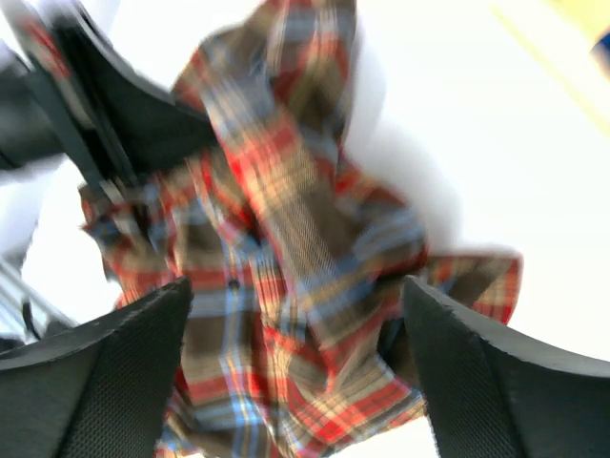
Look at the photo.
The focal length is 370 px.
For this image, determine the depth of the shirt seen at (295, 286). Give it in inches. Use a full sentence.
Measured from the camera, the shirt seen at (295, 286) is 9.1 in away.
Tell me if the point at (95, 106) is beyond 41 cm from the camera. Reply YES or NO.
NO
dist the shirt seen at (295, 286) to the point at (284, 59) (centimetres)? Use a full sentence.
As the crow flies, the shirt seen at (295, 286) to the point at (284, 59) is 23.7 cm.
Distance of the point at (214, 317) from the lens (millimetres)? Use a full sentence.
The distance from the camera to the point at (214, 317) is 387 mm.
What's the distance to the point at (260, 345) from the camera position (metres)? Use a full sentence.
The point at (260, 345) has a depth from the camera of 0.357 m.
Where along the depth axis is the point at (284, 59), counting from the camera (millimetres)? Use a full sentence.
The depth of the point at (284, 59) is 358 mm.
